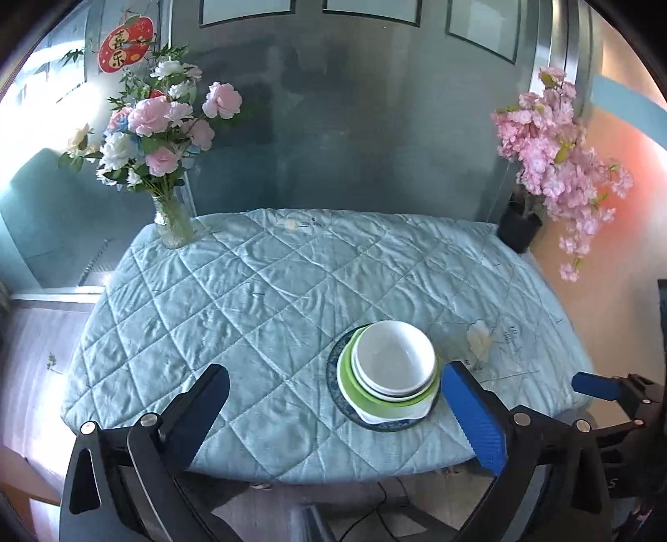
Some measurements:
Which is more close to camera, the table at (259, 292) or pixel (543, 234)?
The table at (259, 292)

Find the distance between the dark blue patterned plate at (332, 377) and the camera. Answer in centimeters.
~35.7 centimeters

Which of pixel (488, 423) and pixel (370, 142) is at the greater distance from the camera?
Pixel (370, 142)

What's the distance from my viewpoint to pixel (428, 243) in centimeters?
~60.0 centimeters

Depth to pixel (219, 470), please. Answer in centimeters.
~25.7 centimeters

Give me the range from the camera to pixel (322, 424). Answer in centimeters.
~32.0 centimeters

